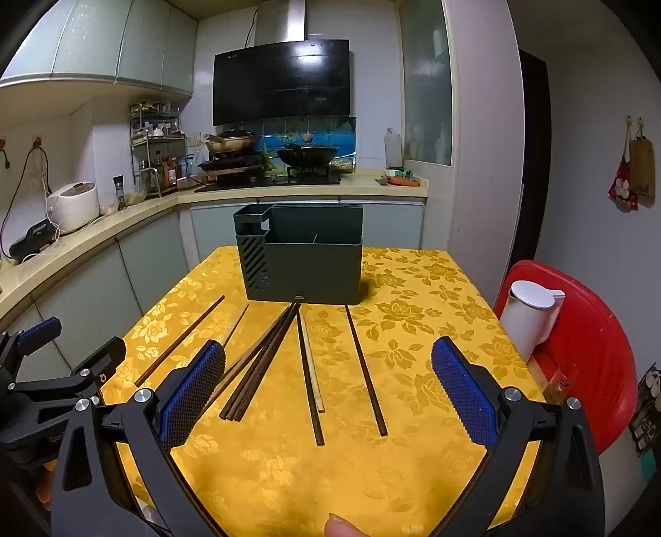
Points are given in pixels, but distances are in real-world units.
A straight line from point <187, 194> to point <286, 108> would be 74.4 cm long.
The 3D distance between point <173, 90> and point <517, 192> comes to 191.9 cm.
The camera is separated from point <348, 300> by 44.6 cm.
